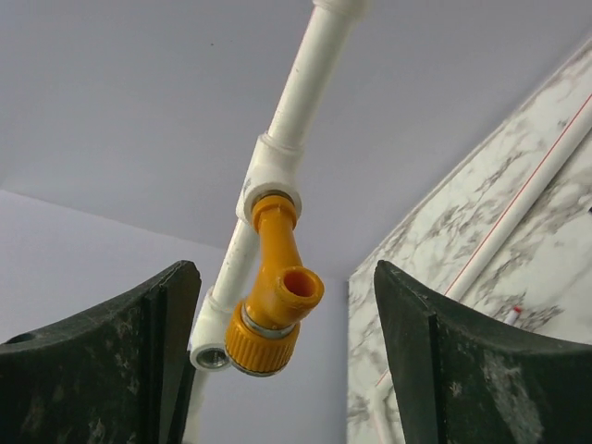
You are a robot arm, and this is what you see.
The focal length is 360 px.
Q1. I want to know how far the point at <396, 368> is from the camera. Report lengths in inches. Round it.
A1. 5 inches

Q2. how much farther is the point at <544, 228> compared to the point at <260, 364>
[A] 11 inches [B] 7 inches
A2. A

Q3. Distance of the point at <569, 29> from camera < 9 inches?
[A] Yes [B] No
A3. B

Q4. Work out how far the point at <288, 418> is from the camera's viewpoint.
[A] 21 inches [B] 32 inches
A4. B

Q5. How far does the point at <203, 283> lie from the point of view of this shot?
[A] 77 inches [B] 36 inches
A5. B

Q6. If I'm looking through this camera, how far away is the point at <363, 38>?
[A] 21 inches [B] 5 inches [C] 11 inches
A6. A

